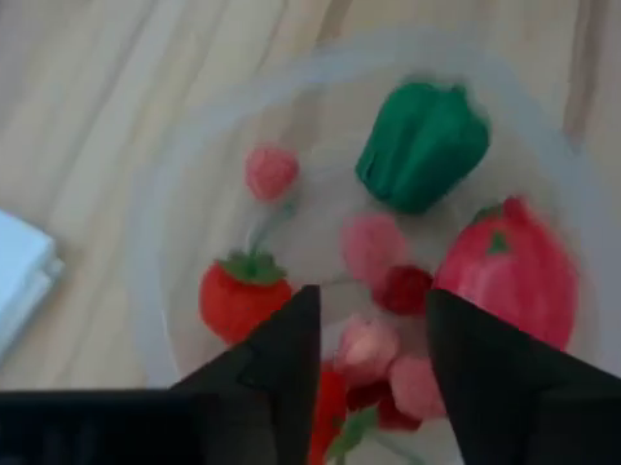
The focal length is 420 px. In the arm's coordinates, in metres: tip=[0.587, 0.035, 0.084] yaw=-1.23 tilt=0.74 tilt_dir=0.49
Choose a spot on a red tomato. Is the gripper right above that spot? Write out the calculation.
Red tomato: pixel (506, 269)
Going straight down, the gripper lands at: (382, 338)
Offset right in the image ≈ 0.042 m
Offset up in the image ≈ 0.017 m
Image right, in the arm's axes = (cos(yaw), sin(yaw)) = (cos(-1.23), sin(-1.23)) = (0.334, -0.942)
Image up, in the arm's axes = (-sin(yaw), cos(yaw)) = (0.942, 0.334)
Move = offset right · image right + offset up · image up = 0.042 · (0.334, -0.942) + 0.017 · (0.942, 0.334) = (0.030, -0.034) m
Goal = tip + move = (0.587, 0.035) + (0.030, -0.034) = (0.617, 0.001) m
Length of the move = √(0.030² + (-0.034)²) = 0.045 m
Lined up (within 0.02 m)? 0.045 ≥ 0.02, so no
